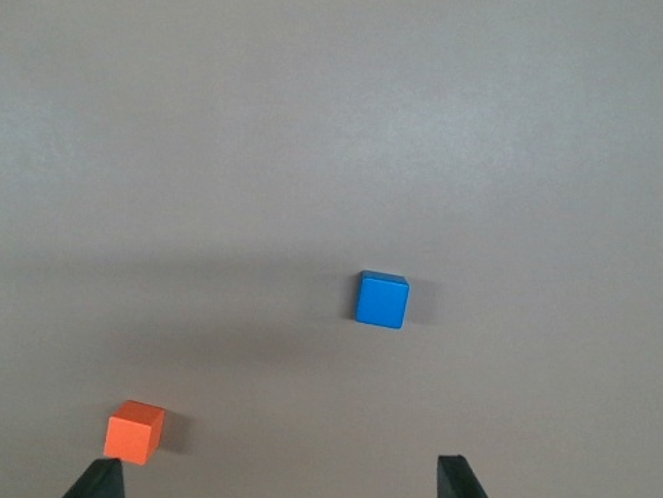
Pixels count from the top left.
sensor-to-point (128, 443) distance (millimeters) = 592
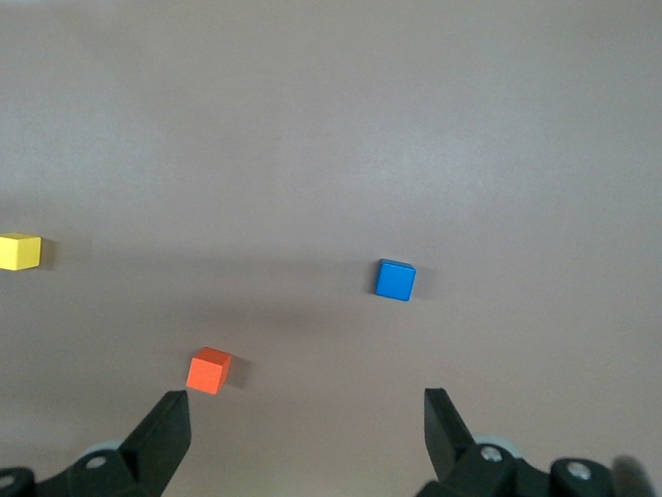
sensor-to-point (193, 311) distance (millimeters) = 660
